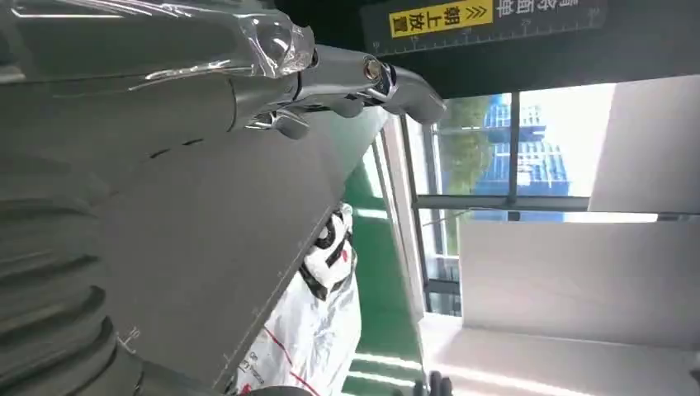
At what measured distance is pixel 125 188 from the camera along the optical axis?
0.219 metres
